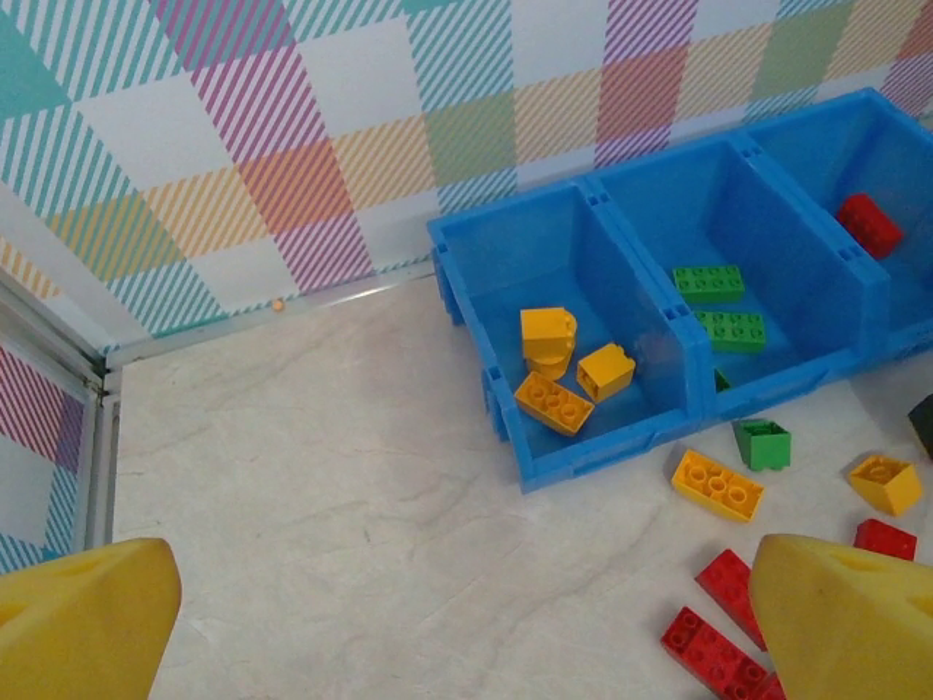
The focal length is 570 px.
To back away from the red sloped plastic brick at (723, 579), should the gripper move toward the right or left side of the image?
Answer: Left
Would a rightward swipe starting at the small green brick at (763, 441), as seen by the camera, head toward the yellow brick at (604, 372)?
Answer: No
If you cut out the small green brick at (763, 441) and the yellow brick at (604, 372) and pasted them in a row keeping their left-to-right order, which would be leftmost, the small green brick at (763, 441) or the yellow brick at (604, 372)?
Answer: The yellow brick
